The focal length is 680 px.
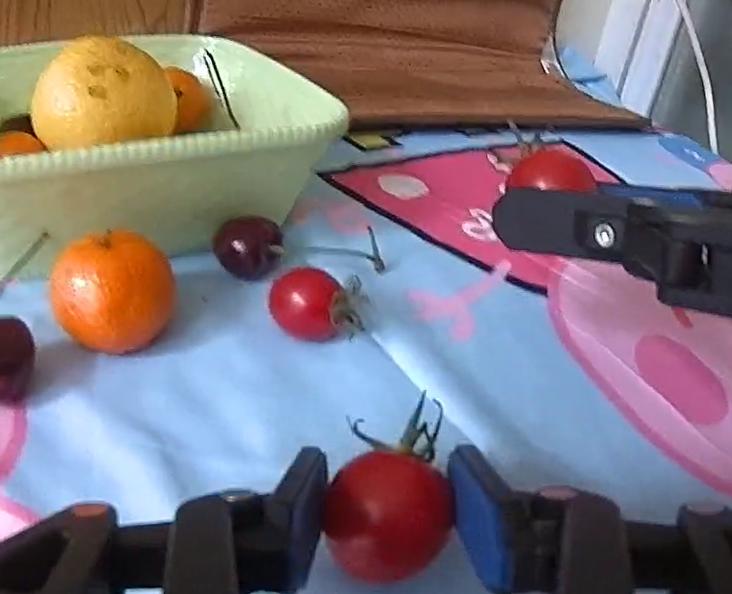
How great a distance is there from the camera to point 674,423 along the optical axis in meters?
0.23

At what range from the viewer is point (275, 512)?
0.359ft

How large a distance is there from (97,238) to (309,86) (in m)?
0.13

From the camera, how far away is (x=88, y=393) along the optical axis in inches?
7.48

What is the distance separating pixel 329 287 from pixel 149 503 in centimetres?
9.1

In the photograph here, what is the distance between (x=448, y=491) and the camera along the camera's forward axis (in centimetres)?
14.0

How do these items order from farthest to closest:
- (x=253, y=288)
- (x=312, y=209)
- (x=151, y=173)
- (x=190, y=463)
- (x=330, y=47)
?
(x=330, y=47)
(x=312, y=209)
(x=253, y=288)
(x=151, y=173)
(x=190, y=463)

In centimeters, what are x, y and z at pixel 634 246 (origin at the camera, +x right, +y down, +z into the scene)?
(6.6, -1.3, 15.7)

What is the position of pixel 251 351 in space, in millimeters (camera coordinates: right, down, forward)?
(-38, 18, 220)

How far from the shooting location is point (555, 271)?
11.72 inches

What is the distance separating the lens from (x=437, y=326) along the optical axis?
248mm

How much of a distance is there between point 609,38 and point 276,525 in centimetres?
74.7

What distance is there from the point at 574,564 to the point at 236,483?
0.11 meters

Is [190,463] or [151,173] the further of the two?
[151,173]

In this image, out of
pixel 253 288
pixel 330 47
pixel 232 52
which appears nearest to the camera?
pixel 253 288

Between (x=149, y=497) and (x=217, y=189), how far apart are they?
0.384 feet

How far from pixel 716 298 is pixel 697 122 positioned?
0.62 metres

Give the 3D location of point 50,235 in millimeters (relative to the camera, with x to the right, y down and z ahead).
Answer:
(-110, -22, 217)

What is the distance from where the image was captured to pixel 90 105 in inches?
10.03

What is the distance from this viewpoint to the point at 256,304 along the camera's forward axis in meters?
0.24

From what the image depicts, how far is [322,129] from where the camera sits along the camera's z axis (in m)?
0.24

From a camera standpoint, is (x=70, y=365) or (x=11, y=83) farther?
(x=11, y=83)

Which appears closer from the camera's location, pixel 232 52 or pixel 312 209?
pixel 312 209
